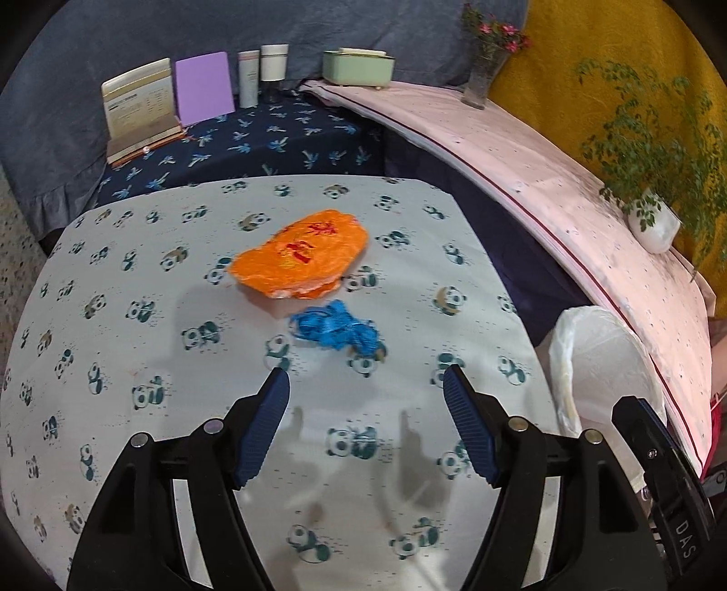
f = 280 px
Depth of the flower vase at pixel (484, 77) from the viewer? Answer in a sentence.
It's roughly 28.7 inches from the lens.
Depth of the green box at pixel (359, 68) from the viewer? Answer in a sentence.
It's roughly 23.9 inches from the lens.
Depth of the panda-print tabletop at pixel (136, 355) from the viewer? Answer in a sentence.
It's roughly 7.2 inches from the lens.
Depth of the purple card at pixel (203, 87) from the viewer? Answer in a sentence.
It's roughly 20.8 inches from the lens.
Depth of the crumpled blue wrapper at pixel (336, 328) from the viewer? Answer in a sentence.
It's roughly 8.1 inches from the lens.
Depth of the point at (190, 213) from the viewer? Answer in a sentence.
It's roughly 11.8 inches from the lens.
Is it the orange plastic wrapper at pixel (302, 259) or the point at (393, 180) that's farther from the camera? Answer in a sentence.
It's the point at (393, 180).
